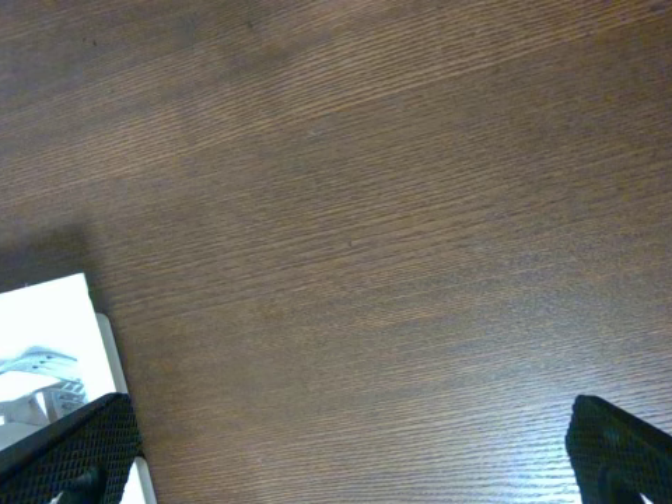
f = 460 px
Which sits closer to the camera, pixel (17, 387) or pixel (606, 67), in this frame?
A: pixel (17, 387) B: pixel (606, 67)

B

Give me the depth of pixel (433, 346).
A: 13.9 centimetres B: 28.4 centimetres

B

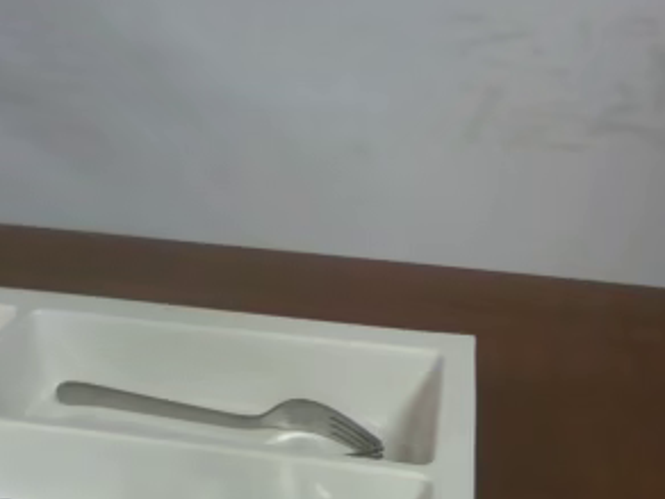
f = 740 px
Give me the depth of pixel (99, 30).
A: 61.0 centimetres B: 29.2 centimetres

A

